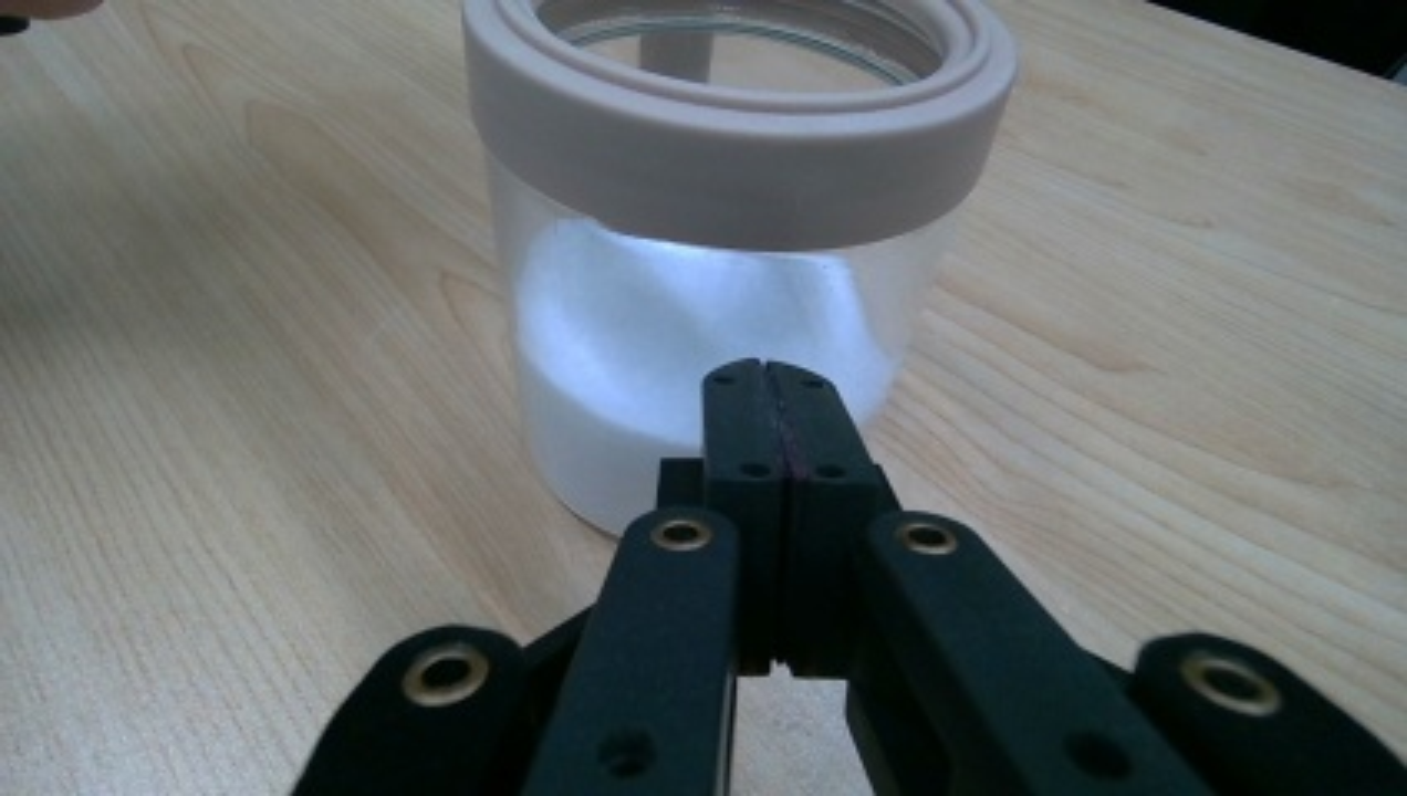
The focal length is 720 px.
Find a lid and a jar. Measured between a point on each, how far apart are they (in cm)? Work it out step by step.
Lid: pixel (695, 160), depth ≈ 8.1 cm
Jar: pixel (741, 140), depth ≈ 7.9 cm
Difference in the image plane ≈ 0.5 cm
Depth difference = 8.1 − 7.9 = 0.2 cm
Straight-line distance = √(difference in the image plane² + depth difference²) = √(0.5² + 0.2²) = 0.5 cm
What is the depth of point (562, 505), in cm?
15.1
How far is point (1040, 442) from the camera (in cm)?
17.6
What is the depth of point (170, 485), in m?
0.146
